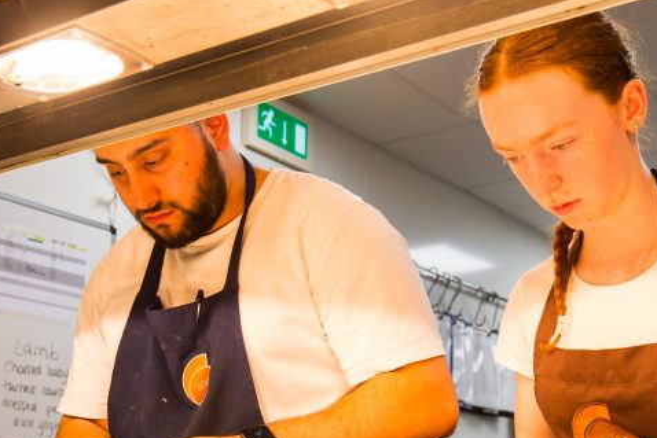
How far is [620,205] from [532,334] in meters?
0.29

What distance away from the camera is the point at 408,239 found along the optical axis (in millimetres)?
5389

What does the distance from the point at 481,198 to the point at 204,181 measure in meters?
4.07

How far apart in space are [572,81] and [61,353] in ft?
7.77

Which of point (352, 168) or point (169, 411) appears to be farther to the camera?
point (352, 168)

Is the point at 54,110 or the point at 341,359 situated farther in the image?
the point at 341,359

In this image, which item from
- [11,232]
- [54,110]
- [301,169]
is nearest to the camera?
[54,110]

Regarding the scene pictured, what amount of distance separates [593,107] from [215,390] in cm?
88

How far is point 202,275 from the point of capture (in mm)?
2263

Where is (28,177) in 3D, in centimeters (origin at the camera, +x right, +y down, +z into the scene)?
(-97, -13, 368)

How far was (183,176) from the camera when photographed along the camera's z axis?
220 centimetres

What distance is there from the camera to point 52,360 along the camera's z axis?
11.9 feet

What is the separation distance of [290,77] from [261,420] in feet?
2.85

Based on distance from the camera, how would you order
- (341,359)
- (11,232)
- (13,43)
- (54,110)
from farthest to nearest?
(11,232)
(341,359)
(54,110)
(13,43)

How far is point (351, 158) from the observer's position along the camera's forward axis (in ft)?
16.8

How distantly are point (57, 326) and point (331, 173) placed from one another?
1675mm

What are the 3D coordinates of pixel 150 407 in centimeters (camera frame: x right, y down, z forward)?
(-35, 37, 220)

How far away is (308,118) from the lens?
4.86m

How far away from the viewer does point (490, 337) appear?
5941 mm

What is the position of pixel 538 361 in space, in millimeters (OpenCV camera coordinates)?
(359, 244, 1876)

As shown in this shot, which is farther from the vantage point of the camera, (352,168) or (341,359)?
(352,168)

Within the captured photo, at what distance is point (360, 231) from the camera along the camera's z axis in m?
2.13

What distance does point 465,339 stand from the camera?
219 inches
